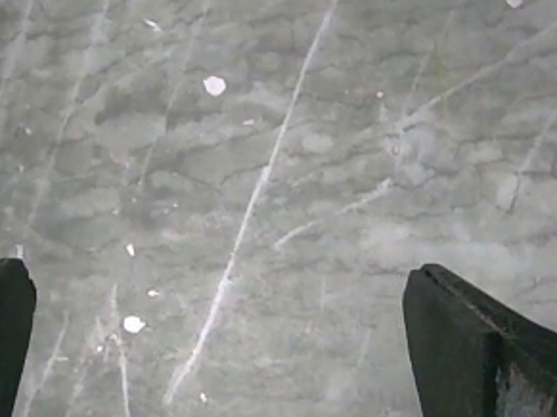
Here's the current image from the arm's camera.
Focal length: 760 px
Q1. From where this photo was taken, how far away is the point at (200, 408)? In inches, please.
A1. 11.0 in

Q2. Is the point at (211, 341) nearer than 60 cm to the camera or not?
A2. Yes

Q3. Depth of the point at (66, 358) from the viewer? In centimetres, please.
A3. 29.1 cm

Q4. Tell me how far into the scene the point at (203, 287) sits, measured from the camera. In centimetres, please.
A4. 26.9 cm

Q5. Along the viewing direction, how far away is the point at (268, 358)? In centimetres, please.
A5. 26.8 cm

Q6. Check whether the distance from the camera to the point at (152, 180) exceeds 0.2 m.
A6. Yes

